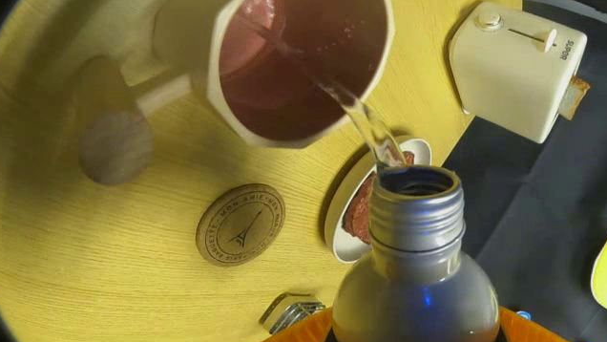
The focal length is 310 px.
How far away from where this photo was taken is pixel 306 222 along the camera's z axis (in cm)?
34.5

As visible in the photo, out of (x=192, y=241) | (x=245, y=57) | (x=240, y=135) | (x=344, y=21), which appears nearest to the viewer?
(x=240, y=135)

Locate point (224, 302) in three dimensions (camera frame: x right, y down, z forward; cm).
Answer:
(-10.3, 16.4, 32.7)

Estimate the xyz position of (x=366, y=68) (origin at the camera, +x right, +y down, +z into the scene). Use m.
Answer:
(0.026, -0.056, 0.139)

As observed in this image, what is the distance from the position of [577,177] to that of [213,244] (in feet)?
2.248

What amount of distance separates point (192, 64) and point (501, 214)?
65.5 centimetres

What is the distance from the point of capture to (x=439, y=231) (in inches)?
3.00

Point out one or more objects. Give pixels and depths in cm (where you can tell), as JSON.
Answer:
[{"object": "clear plastic bottle", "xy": [414, 309]}, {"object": "small white plate", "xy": [347, 246], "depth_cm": 38.7}, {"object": "cream toaster", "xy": [516, 70], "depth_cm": 29.4}, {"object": "yellow wooden table", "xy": [119, 279]}, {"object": "cream faceted cup", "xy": [299, 50], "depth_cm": 17.0}, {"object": "round cork coaster", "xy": [241, 224], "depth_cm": 28.1}]

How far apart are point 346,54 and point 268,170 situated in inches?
6.07

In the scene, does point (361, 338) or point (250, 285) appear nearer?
point (361, 338)

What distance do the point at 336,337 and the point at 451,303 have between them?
5.2 centimetres

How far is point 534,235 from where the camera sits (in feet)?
1.652

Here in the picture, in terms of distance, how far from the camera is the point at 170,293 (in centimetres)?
27.1

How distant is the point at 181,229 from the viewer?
0.813ft

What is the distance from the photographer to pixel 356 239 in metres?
0.401

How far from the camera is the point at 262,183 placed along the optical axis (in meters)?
0.280

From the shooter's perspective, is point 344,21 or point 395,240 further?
point 344,21

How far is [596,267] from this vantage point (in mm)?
407
